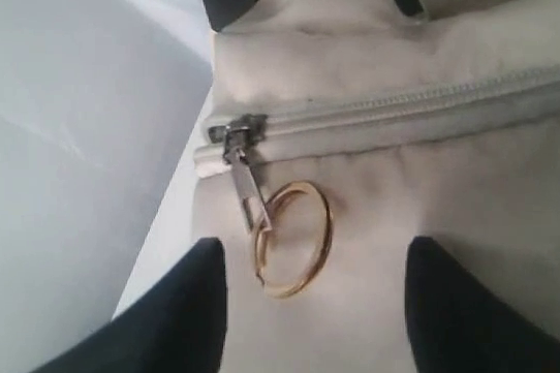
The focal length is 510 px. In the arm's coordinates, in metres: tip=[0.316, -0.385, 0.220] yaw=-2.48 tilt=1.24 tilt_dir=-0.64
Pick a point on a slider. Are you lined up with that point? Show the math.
Slider: pixel (238, 133)
Going straight down, the gripper lands at: (354, 300)
Error right in the picture ≈ -0.014 m
Error up in the picture ≈ 0.042 m
Picture right, in the arm's axes = (cos(yaw), sin(yaw)) = (cos(-2.48), sin(-2.48)) = (-0.789, -0.614)
Picture up, in the arm's axes = (-sin(yaw), cos(yaw)) = (0.614, -0.789)
Move = error right · picture right + error up · picture up = -0.014 · (-0.789, -0.614) + 0.042 · (0.614, -0.789) = (0.037, -0.025) m
Goal = tip + move = (0.316, -0.385) + (0.037, -0.025) = (0.353, -0.410) m
Distance to move = √(0.037² + (-0.025)²) = 0.045 m
Lined up (within 0.02 m)? 0.045 ≥ 0.02, so no
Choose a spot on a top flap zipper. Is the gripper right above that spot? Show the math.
Top flap zipper: pixel (443, 105)
Going straight down, the gripper lands at: (354, 300)
Error right in the picture ≈ 0.041 m
Error up in the picture ≈ 0.030 m
Picture right, in the arm's axes = (cos(yaw), sin(yaw)) = (cos(-2.48), sin(-2.48)) = (-0.789, -0.614)
Picture up, in the arm's axes = (-sin(yaw), cos(yaw)) = (0.614, -0.789)
Move = error right · picture right + error up · picture up = 0.041 · (-0.789, -0.614) + 0.030 · (0.614, -0.789) = (-0.014, -0.049) m
Goal = tip + move = (0.316, -0.385) + (-0.014, -0.049) = (0.302, -0.434) m
Distance to move = √((-0.014)² + (-0.049)²) = 0.051 m
Lined up (within 0.02 m)? 0.051 ≥ 0.02, so no
